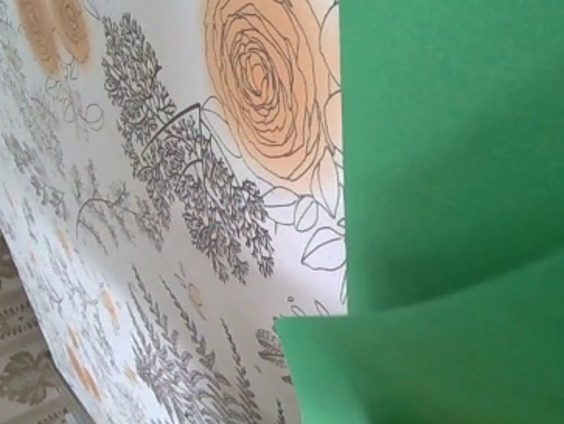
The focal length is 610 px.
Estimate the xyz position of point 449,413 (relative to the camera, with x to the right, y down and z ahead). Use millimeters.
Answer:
(21, 25, 72)

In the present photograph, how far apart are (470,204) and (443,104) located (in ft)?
0.037

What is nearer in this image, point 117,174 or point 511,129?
point 511,129

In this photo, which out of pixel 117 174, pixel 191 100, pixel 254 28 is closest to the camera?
pixel 254 28

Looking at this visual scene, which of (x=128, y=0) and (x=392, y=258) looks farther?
(x=128, y=0)

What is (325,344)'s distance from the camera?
10.0cm

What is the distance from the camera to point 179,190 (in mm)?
164

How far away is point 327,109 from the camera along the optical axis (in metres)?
0.096

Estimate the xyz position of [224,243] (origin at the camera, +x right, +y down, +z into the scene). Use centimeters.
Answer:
(-1.3, 0.8, 15.1)

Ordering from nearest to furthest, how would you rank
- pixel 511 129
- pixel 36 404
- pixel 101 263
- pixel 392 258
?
pixel 511 129 → pixel 392 258 → pixel 101 263 → pixel 36 404

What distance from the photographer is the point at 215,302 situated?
0.566 feet

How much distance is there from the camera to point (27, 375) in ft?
2.330

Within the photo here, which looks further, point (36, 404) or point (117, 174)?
point (36, 404)

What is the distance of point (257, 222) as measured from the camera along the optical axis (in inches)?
5.19

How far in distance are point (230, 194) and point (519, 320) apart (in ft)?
0.293

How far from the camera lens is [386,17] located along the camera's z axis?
3.02 inches

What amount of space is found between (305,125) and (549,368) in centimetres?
6.0

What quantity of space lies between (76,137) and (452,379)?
0.646 ft

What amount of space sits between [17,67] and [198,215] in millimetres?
161

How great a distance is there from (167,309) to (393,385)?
0.145 m

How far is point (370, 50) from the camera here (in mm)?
82

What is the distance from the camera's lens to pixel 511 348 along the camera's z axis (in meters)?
0.059

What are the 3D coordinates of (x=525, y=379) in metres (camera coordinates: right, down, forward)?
(0.025, 0.017, 0.059)
